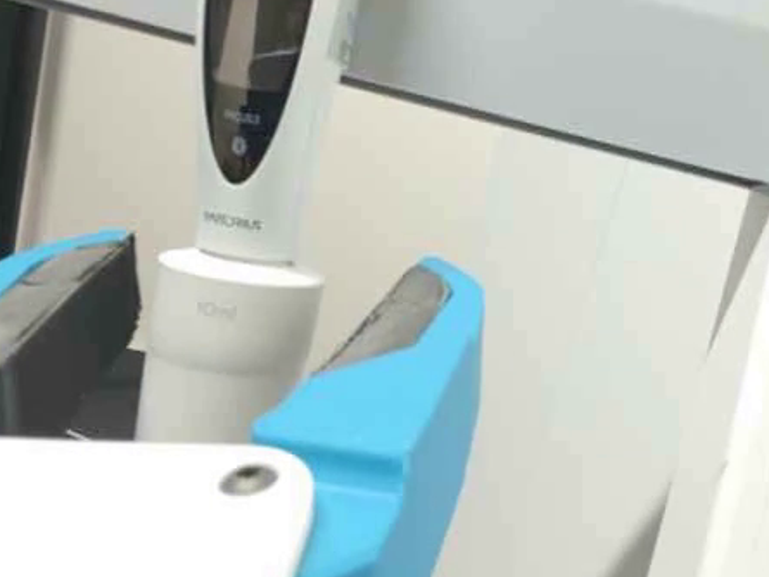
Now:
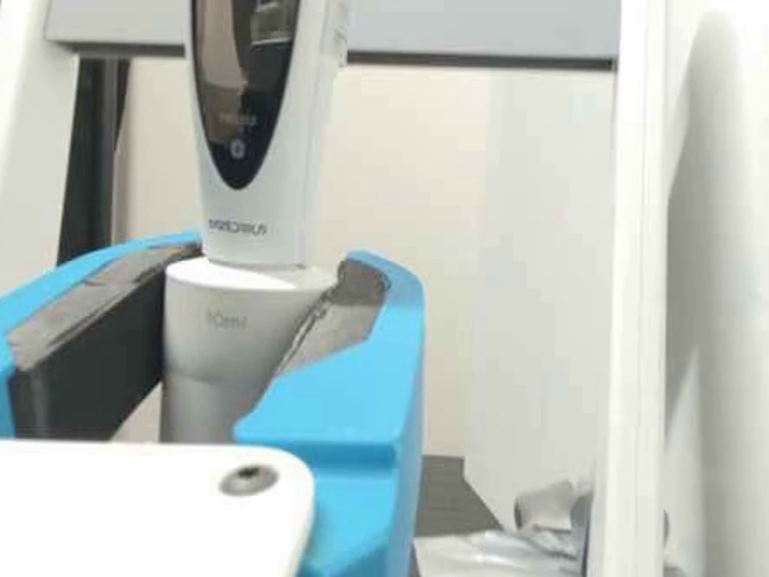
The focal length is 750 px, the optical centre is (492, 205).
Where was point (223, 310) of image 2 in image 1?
moved
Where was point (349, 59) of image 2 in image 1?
[343, 82]
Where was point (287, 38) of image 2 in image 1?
moved
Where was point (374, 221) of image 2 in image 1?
[347, 137]
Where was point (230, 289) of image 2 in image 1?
moved
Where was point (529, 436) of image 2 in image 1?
[489, 519]
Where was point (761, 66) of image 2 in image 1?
out of view
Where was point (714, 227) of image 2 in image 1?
out of view
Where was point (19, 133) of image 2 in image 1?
out of view
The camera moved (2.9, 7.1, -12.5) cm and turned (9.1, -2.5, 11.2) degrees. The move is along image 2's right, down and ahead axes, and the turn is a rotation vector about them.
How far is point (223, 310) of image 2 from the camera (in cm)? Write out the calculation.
Same point in image 1: it moved, so can't triangulate
Depth by eye ~ 11.2 cm
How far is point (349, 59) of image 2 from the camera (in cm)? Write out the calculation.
Same point in image 1: (343, 82)
Lens distortion: small
With the camera's turn undone = (343, 82) rotated by (-9.1, 2.5, -11.2) degrees = (369, 229)
Disparity in y = 229 - 59 = 170 px
Pixels from centre = 229 - 205 = 24 px
Depth = (focal length * move down - pixels from centre * move ahead) / disparity = (750 * 7.1 - 24 * (-12.5)) / 170 = (5325 - (-300)) / 170 = 5625 / 170 = 33.1 cm
